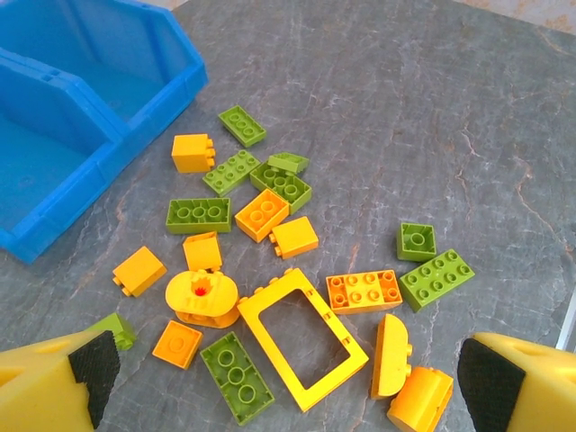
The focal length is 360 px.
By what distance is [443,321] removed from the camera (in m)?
0.320

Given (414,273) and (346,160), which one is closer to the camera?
(414,273)

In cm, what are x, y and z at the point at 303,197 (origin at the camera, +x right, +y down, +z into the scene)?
(2.1, -2.1, 37.9)

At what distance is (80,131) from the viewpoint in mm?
391

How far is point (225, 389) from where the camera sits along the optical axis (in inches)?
10.94

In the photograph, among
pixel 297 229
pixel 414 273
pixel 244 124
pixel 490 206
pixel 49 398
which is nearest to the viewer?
pixel 49 398

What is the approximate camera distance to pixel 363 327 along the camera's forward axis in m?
0.319

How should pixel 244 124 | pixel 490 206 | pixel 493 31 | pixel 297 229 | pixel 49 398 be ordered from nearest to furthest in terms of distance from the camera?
pixel 49 398
pixel 297 229
pixel 490 206
pixel 244 124
pixel 493 31

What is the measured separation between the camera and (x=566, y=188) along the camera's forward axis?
1.305 feet

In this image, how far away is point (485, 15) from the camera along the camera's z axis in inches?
23.50

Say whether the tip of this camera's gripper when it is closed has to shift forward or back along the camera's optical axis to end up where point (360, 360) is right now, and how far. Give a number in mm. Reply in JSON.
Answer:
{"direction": "forward", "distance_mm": 180}

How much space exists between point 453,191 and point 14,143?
54.6 centimetres

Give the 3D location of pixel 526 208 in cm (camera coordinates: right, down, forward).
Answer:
(26.7, -0.9, 38.5)

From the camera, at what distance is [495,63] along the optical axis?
526 mm

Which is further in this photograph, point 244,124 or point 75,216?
point 244,124

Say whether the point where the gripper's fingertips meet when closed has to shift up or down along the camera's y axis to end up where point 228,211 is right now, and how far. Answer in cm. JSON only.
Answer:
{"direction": "up", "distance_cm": 4.0}

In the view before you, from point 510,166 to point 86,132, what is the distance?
0.487 m

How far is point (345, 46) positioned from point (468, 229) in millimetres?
352

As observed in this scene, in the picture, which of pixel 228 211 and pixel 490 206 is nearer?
pixel 228 211

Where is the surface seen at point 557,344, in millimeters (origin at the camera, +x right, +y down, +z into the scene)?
(240, 112, 307)

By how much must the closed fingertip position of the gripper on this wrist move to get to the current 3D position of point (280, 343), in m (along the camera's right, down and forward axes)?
(-0.004, 0.077, 0.219)

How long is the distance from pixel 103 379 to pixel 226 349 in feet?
0.723

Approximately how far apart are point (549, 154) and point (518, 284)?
19.2 centimetres

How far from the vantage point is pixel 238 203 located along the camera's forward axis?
396mm

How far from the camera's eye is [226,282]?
312 mm

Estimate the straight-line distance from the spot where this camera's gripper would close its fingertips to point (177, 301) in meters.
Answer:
0.232

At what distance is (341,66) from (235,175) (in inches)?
10.24
